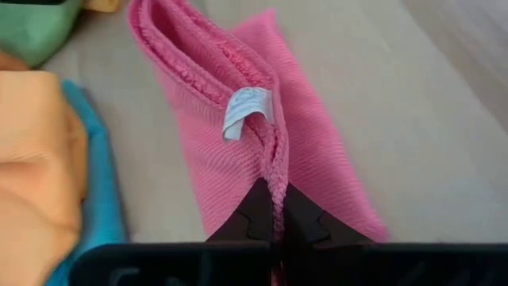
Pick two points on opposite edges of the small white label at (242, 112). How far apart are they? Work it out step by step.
Real size ≈ 2.0 cm
Edges: (225, 114), (272, 111)
Size in the image = sqrt((272 - 225)^2 + (114 - 111)^2) = 47 px
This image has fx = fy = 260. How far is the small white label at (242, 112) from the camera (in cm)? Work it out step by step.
Distance from the camera = focal length * real size / size in the image = 260 * 2.0 / 47 = 11.1 cm
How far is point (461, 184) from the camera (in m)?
0.12
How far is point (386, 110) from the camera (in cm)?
13.6
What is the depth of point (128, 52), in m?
0.23
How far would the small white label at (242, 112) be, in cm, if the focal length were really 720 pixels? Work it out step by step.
Distance from the camera = focal length * real size / size in the image = 720 * 2.0 / 47 = 30.6 cm
